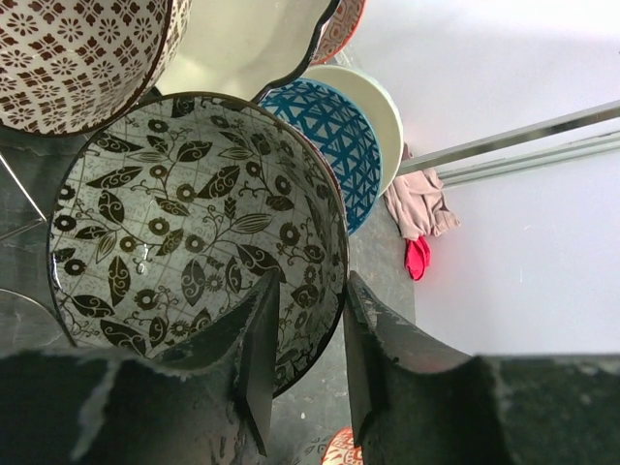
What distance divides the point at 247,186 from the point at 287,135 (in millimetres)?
45

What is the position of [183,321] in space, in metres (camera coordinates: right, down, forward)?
(-0.068, 0.046, 0.194)

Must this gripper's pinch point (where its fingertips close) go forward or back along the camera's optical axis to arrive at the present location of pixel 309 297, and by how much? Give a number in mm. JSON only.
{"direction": "forward", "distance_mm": 29}

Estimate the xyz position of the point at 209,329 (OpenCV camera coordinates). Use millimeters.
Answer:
(-26, 24, 91)

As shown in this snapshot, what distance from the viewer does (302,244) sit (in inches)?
7.35

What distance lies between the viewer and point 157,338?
0.188 m

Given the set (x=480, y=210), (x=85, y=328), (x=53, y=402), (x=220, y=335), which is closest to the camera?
(x=53, y=402)

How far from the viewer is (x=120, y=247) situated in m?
0.195

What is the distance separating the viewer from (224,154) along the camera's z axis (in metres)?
0.190

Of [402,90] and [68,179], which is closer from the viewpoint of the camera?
[68,179]

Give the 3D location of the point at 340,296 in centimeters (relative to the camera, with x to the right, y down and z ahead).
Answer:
(1.0, 2.6, 15.0)

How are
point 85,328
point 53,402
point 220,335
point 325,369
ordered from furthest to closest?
point 325,369
point 85,328
point 220,335
point 53,402

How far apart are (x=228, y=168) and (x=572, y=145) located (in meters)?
0.903

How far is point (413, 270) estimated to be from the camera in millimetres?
745

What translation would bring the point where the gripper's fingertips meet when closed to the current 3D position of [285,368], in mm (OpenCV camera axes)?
(-11, 39, 12)

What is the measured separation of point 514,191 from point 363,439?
932 millimetres

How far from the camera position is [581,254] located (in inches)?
29.83

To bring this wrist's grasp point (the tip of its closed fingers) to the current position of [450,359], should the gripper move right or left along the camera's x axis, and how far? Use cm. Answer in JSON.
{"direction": "right", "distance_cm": 2.7}

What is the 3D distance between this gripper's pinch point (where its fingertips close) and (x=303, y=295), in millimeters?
34

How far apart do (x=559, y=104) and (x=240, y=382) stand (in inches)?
34.25

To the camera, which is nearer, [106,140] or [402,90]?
[106,140]

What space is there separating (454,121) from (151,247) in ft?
2.446

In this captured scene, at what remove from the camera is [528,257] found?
0.808 metres

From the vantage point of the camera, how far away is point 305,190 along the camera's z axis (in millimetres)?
179

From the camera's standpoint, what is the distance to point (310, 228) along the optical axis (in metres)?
0.183

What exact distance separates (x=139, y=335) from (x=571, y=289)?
2.669 feet

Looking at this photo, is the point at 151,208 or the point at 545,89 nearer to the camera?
the point at 151,208
